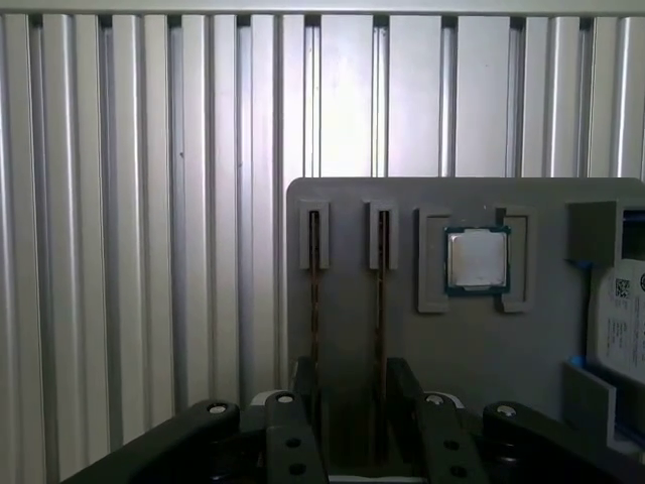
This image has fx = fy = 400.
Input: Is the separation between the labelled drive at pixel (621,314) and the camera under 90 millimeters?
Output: no
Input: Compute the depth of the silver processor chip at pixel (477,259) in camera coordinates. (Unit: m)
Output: 0.215 meters
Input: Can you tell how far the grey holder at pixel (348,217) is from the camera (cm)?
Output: 22.4 centimeters
